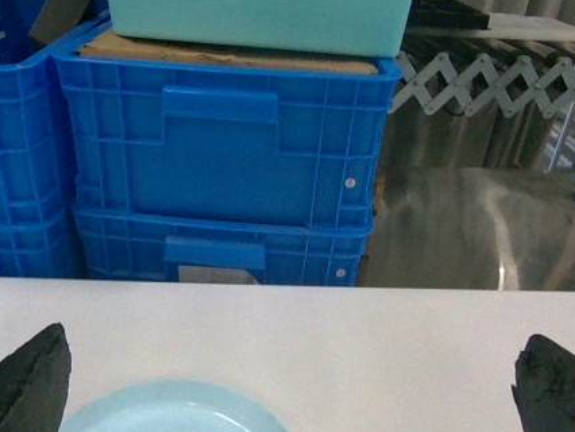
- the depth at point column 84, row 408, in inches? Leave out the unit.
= 14.7
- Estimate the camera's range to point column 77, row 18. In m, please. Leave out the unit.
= 0.612
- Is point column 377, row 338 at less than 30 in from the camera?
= yes
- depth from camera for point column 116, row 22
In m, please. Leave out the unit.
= 0.547
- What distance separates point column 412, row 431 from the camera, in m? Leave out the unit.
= 0.401
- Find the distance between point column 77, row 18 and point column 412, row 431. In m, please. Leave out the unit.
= 0.552
